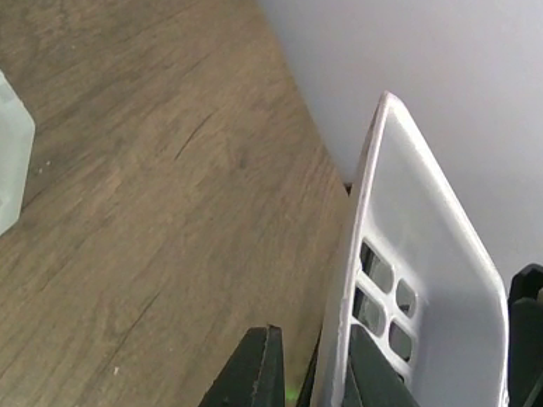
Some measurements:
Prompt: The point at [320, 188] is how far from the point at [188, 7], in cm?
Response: Best guess: 25.5 centimetres.

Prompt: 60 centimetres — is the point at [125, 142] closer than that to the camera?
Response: Yes

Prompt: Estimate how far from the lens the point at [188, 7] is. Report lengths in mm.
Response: The point at [188, 7] sits about 470 millimetres away.

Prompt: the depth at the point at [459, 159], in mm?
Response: Maybe 672 millimetres.

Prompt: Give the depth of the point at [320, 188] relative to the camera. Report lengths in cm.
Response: Close to 62.9 centimetres.

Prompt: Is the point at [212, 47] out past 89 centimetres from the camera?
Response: No

